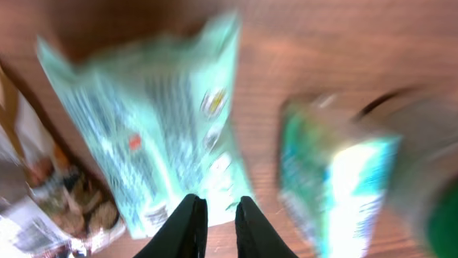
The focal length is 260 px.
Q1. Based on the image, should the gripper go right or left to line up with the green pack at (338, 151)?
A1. right

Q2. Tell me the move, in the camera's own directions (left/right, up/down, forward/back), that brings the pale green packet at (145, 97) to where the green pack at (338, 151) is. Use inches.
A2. right by 3.1 inches; down by 0.9 inches; back by 0.1 inches

